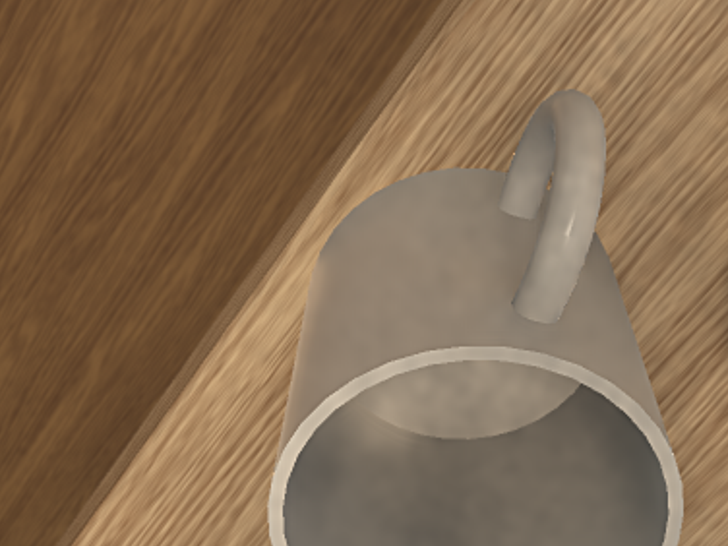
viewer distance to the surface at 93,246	1170 mm
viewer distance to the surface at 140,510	337 mm
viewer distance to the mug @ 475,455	307 mm
